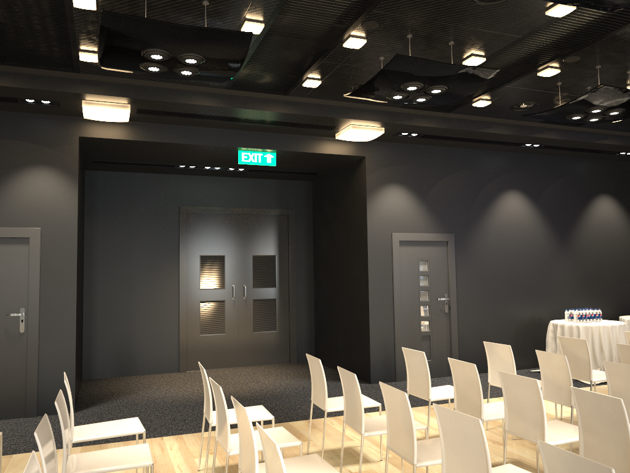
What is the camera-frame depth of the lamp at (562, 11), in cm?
437.3
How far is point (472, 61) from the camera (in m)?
5.38
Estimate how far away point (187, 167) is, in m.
8.55
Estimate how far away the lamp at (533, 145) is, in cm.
852.6
